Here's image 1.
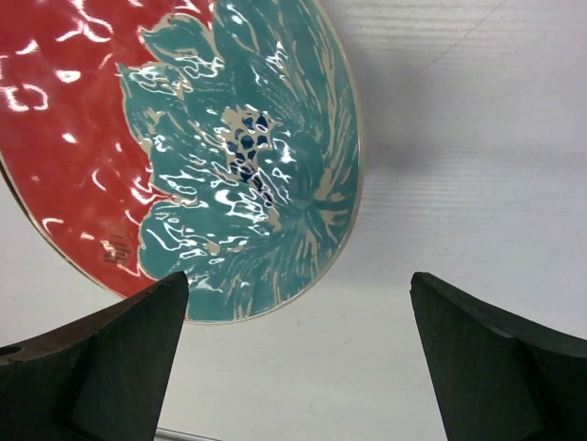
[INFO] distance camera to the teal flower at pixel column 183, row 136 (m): 0.200
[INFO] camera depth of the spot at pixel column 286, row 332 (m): 0.293
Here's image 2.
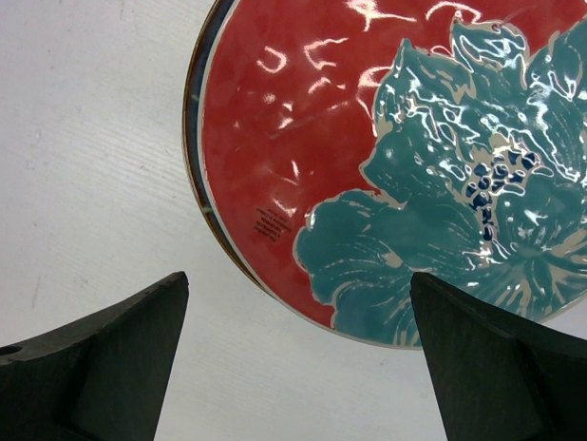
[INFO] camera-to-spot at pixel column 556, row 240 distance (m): 0.176
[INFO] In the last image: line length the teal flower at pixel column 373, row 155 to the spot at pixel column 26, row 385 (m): 0.166
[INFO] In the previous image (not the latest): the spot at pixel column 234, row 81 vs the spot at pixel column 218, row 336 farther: spot at pixel column 218, row 336
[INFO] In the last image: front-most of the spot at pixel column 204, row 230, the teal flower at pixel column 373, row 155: teal flower at pixel column 373, row 155
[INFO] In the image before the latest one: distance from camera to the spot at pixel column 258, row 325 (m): 0.297
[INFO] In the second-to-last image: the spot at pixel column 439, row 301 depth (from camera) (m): 0.118
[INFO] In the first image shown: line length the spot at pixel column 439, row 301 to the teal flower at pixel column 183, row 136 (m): 0.151
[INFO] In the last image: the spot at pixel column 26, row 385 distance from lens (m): 0.063
